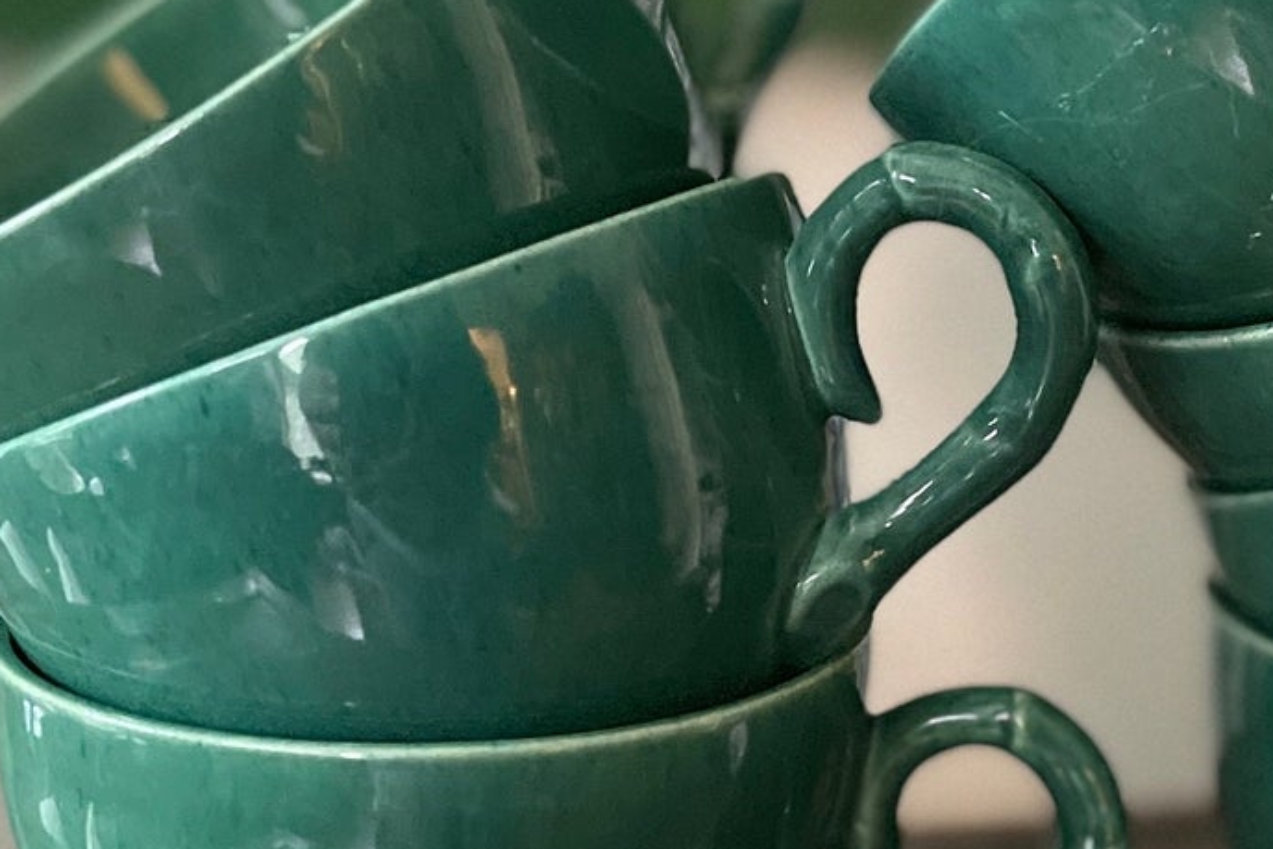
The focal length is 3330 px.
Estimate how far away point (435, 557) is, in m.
0.311
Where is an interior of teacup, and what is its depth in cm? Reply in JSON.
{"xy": [204, 32], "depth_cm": 40.5}
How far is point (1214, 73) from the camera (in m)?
0.318
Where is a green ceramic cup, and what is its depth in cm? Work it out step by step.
Pixel: (528, 478)
Edges: (4, 616), (1083, 328)
Size in pixels = √((1083 − 4)² + (616 − 328)²) = 1117 px
True size ≈ 10.6 cm
Depth = focal length × true size ÷ size in pixels = 3330 × 10.6 ÷ 1117 = 31.6 cm
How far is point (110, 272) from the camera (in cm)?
31.7
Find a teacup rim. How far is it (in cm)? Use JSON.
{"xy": [417, 751], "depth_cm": 31.4}
